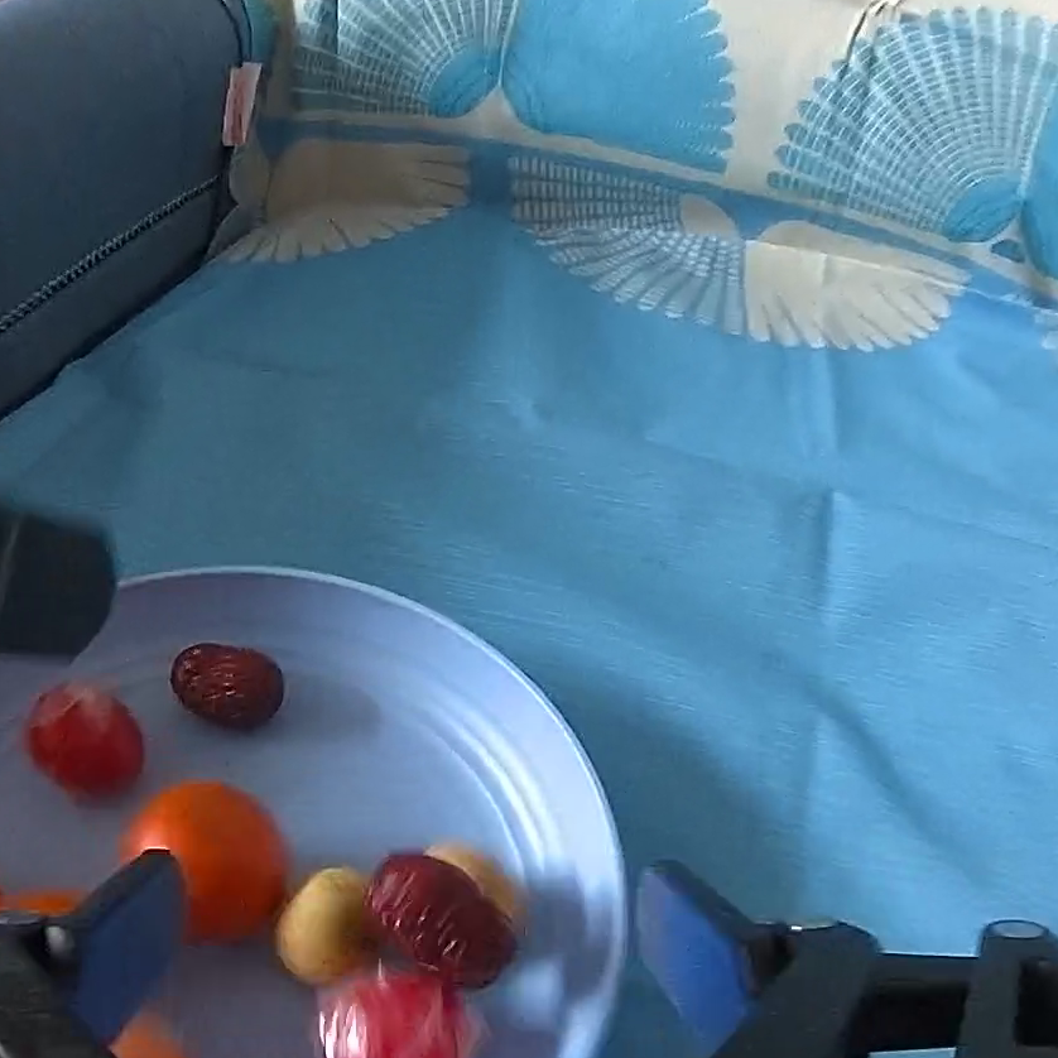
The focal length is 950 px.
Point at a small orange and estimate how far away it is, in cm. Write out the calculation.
Pixel: (222, 838)
Edges: (161, 793), (266, 923)
Size in the image = sqrt((266 - 161)^2 + (923 - 793)^2) = 167 px
True size ≈ 3.7 cm
Distance from the camera = focal length * true size / size in the image = 950 * 3.7 / 167 = 21.0 cm
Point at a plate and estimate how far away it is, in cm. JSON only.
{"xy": [405, 736], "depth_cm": 24.8}
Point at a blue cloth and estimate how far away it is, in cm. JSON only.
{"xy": [903, 644], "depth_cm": 28.1}
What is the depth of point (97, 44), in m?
0.40
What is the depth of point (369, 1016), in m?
0.18
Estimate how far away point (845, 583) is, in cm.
30.0
